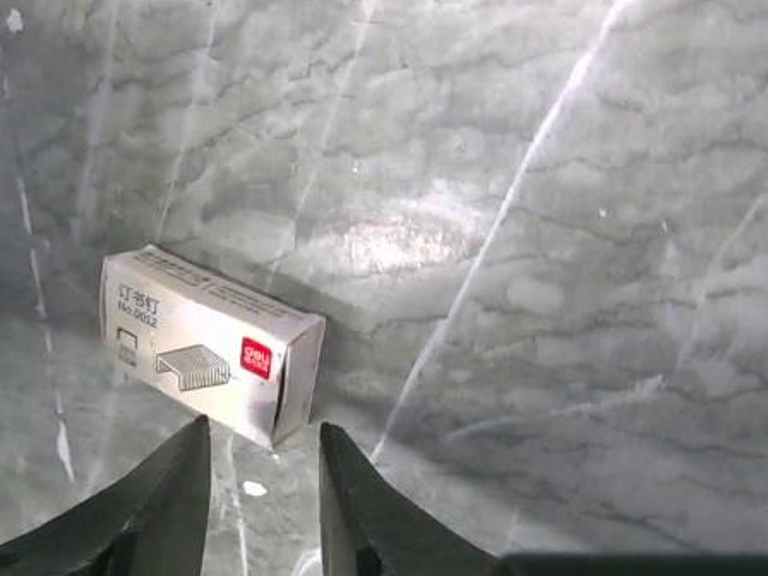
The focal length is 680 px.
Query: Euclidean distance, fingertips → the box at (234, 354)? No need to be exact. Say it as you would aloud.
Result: twenty millimetres
